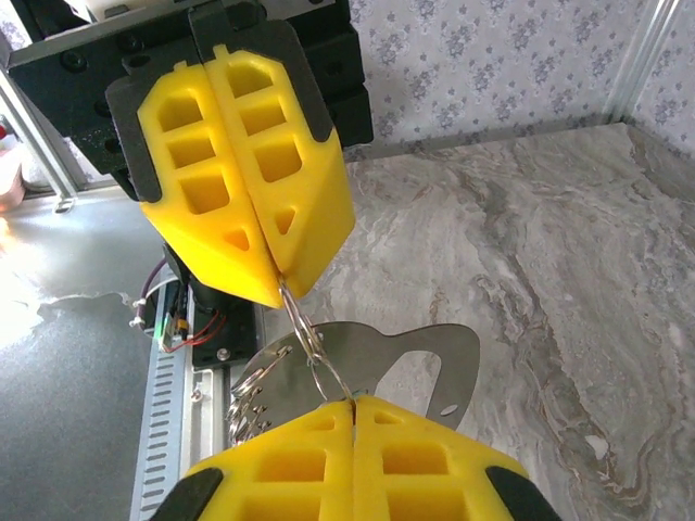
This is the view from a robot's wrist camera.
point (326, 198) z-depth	10.4 centimetres
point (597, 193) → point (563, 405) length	37.9 centimetres
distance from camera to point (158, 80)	11.0 centimetres
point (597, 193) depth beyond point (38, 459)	24.9 centimetres
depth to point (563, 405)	41.7 centimetres
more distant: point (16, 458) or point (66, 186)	point (66, 186)
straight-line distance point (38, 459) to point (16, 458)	2.1 centimetres
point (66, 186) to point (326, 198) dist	74.7 centimetres
